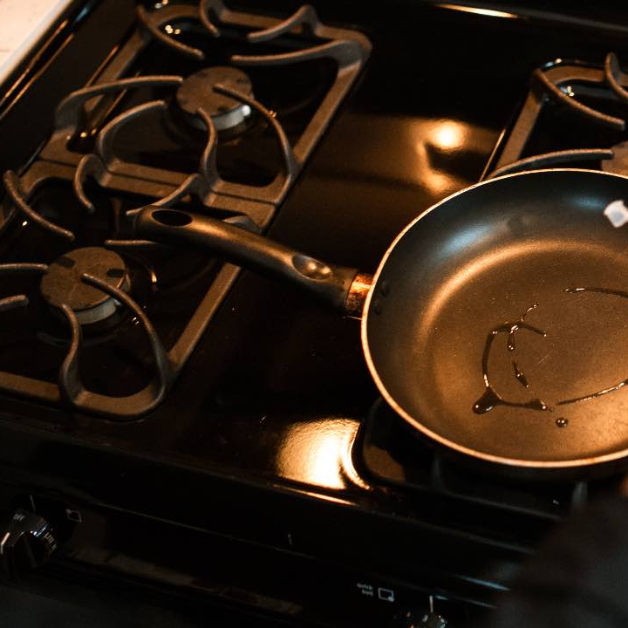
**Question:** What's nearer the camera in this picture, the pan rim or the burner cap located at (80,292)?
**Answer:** Looking at the pan rim and the burner cap located at (80,292), the camera sits closer to the pan rim.

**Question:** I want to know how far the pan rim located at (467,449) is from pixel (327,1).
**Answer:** In the real scene, the pan rim located at (467,449) and pixel (327,1) are separated by 0.58 m, point to point.

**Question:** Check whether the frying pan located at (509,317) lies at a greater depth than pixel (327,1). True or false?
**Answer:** False

